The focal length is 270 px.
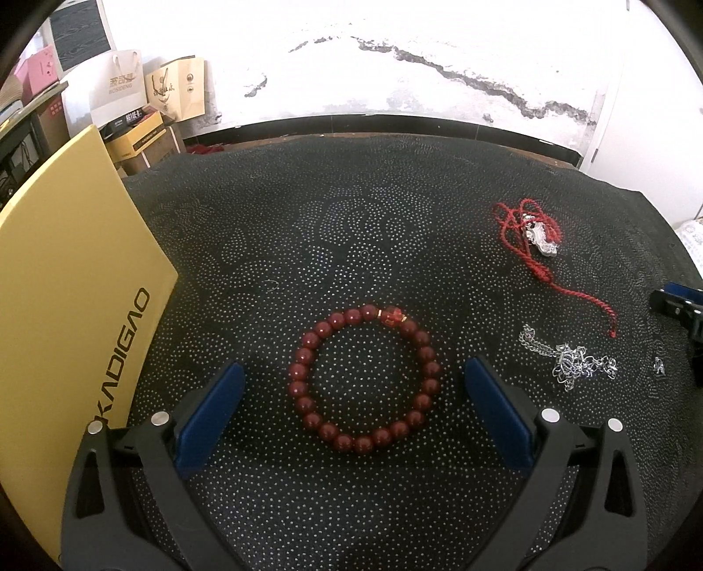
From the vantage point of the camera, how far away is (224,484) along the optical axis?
81mm

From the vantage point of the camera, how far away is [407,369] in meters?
0.11

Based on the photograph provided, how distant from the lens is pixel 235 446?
3.62 inches

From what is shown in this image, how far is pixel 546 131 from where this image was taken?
1.11 meters

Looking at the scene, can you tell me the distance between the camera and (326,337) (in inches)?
4.85

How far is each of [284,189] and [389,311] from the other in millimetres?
129

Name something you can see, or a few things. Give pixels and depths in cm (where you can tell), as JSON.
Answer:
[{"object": "dark red bead bracelet", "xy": [363, 379]}, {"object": "black dotted cloth", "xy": [351, 227], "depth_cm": 16.6}, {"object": "yellow box", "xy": [66, 317]}, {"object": "silver chain", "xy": [570, 365]}, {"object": "silver charm", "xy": [534, 233], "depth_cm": 15.9}]

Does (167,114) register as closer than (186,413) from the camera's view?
No

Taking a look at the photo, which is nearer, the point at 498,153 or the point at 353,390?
the point at 353,390

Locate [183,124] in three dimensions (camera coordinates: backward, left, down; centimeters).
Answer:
(-112.8, 98.4, -93.1)

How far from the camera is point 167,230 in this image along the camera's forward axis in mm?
174

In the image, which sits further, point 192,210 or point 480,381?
point 192,210

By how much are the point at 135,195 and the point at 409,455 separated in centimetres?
34.7

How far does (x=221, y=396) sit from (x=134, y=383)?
6.7 centimetres

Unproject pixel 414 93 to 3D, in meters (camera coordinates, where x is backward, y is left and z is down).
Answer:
(-1.083, -0.310, -0.959)

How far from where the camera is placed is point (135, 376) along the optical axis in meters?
0.10

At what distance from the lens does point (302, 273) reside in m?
0.14

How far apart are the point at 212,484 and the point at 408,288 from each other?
13.7cm
